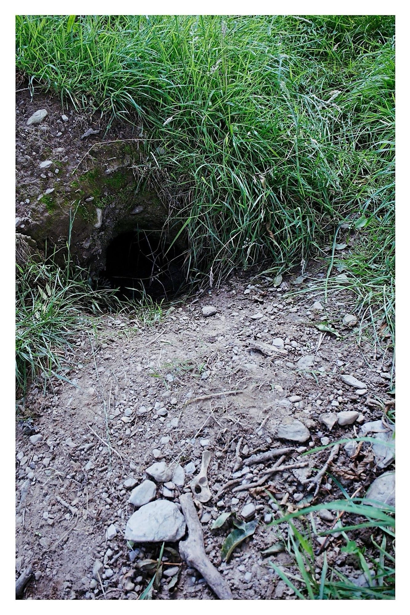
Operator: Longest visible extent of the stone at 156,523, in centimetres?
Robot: 11.0
